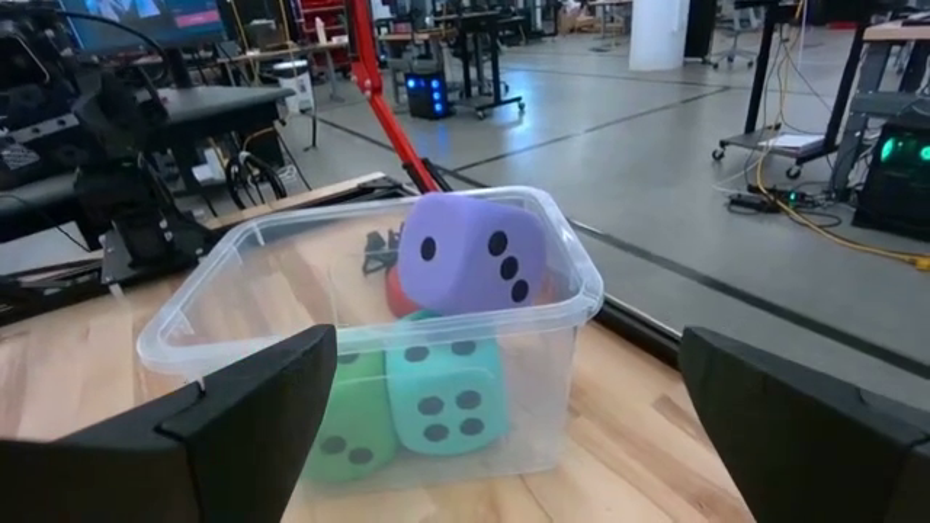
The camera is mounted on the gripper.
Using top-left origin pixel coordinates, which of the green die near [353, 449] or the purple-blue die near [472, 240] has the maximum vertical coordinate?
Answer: The green die.
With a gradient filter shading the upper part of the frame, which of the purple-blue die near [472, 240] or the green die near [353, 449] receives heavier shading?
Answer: The purple-blue die.
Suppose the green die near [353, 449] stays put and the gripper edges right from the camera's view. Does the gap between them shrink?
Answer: No.
